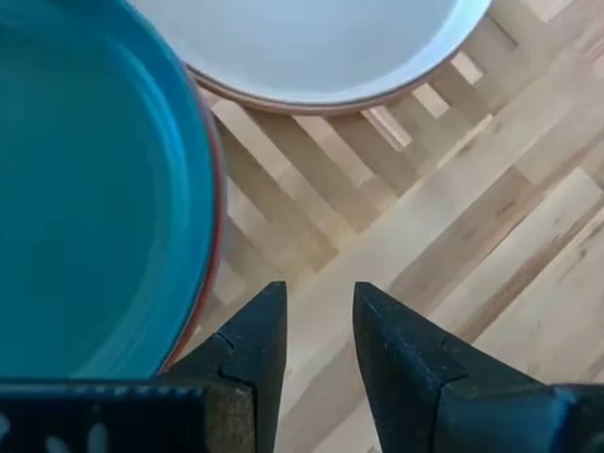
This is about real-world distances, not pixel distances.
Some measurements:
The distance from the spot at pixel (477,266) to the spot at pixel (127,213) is 0.321 m.
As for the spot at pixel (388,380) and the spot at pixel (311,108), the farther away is the spot at pixel (311,108).
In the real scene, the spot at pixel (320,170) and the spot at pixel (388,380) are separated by 0.127 m, point to point.
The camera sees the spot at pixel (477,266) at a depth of 0.374 m.
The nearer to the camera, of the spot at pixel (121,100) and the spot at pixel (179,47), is the spot at pixel (121,100).
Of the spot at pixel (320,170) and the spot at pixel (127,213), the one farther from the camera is the spot at pixel (320,170).
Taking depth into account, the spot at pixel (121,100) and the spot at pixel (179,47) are 0.048 m apart.
